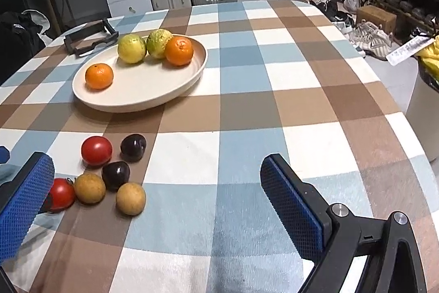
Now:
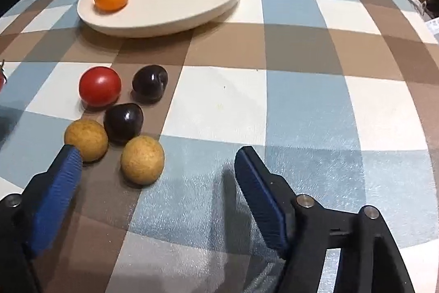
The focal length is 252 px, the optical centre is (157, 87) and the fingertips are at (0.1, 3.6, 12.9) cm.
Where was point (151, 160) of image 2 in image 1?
[137, 197]
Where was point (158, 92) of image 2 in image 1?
[139, 153]
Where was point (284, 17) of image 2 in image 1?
[237, 86]
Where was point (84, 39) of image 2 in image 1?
[79, 113]
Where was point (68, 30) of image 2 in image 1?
[64, 104]
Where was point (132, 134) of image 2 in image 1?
[123, 182]
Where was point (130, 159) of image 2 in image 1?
[122, 197]
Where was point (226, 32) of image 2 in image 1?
[190, 104]
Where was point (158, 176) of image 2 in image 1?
[142, 208]
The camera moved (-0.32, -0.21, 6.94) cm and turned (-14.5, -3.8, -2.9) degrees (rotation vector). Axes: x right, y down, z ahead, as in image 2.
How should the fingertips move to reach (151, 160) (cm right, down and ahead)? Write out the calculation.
Match in image 1: (137, 197)
Lens distortion: too large to triangulate
Depth by eye ≈ 12.6 cm
Right of the camera = (x - centre x) × depth / focal length = (151 - 157) × 12.6 / 252 = -0.3 cm
Down from the camera = (y - centre y) × depth / focal length = (160 - 87) × 12.6 / 252 = 3.6 cm
From the fingertips = (right, down, depth) - fingertips = (-0.3, 3.6, 12.6) - (0.1, 3.6, 12.9) = (-0.4, 0.0, -0.3) cm
Would closing now pinch that exact spot? yes
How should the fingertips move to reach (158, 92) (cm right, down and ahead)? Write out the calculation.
Match in image 1: (139, 153)
Lens distortion: small
Corrected for the turn = (139, 153) rotated by (14.5, 3.8, 2.9) degrees = (155, 87)
Parallax in y = 87 - 92 = -5 px, too small to triangulate
Depth by eye ≈ 17.0 cm
Right of the camera = (x - centre x) × depth / focal length = (158 - 157) × 17.0 / 252 = 0.1 cm
Down from the camera = (y - centre y) × depth / focal length = (92 - 87) × 17.0 / 252 = 0.3 cm
From the fingertips = (right, down, depth) - fingertips = (0.1, 0.3, 17.0) - (0.1, 3.6, 12.9) = (0.0, -3.3, 4.1) cm
Would closing now pinch that exact spot? no
